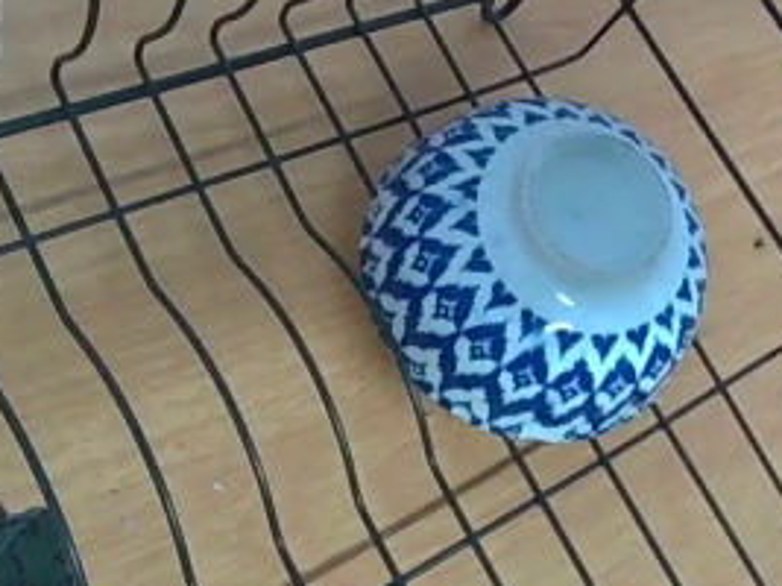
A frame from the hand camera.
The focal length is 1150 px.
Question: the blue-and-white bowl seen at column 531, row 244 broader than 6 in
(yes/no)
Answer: No.

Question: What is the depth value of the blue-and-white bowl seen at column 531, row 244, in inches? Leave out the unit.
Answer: 13.1

